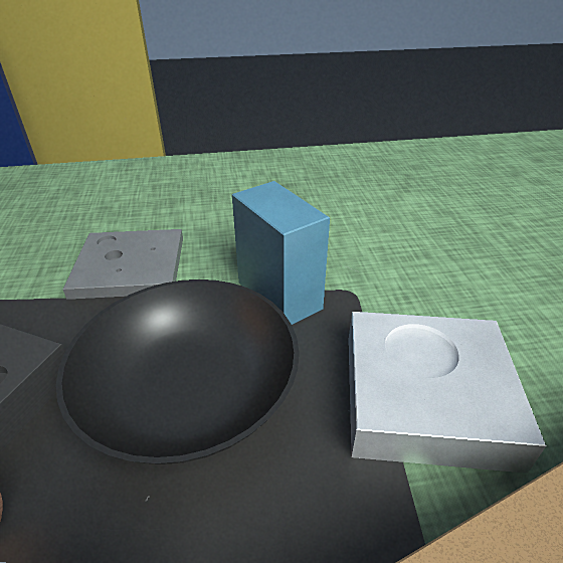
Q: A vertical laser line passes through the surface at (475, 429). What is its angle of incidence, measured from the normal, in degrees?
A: About 0 degrees
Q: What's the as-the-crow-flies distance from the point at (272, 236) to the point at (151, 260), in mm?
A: About 131 mm
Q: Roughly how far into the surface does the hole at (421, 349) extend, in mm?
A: About 3 mm
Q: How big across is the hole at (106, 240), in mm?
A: About 16 mm
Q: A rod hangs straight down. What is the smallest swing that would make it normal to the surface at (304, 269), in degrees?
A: About 90 degrees
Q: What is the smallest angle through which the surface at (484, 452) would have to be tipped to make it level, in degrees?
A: About 90 degrees
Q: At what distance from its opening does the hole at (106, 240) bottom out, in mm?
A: About 3 mm
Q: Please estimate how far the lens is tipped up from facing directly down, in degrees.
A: About 51 degrees
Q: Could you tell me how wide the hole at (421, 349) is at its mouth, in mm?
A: About 43 mm
